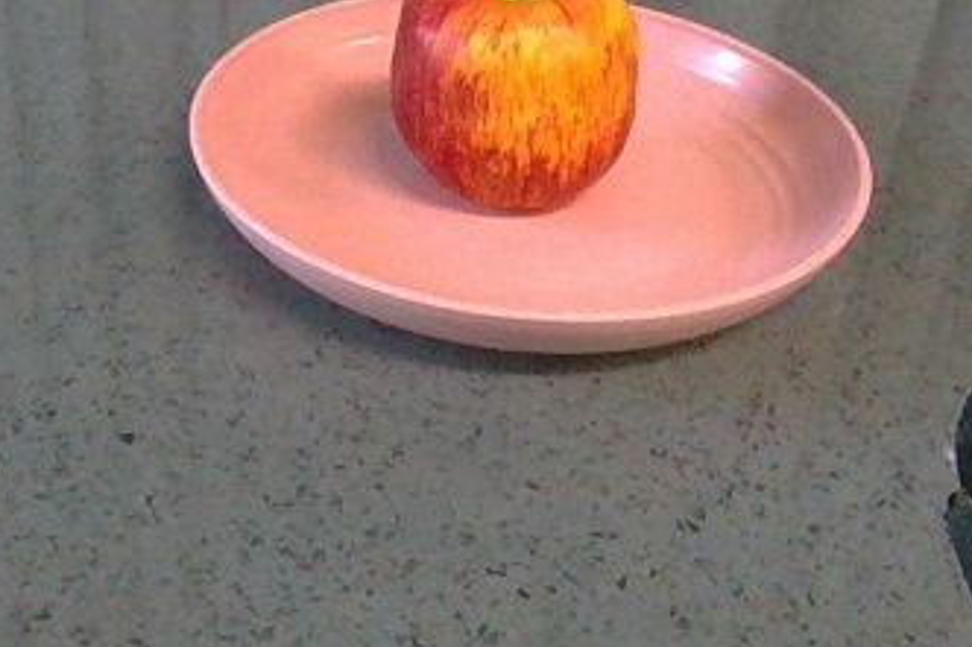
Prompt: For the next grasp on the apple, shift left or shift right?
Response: right

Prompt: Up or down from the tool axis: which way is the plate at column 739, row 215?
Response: down

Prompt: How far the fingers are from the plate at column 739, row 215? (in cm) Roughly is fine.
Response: 26

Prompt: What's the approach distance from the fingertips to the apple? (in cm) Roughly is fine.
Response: 20

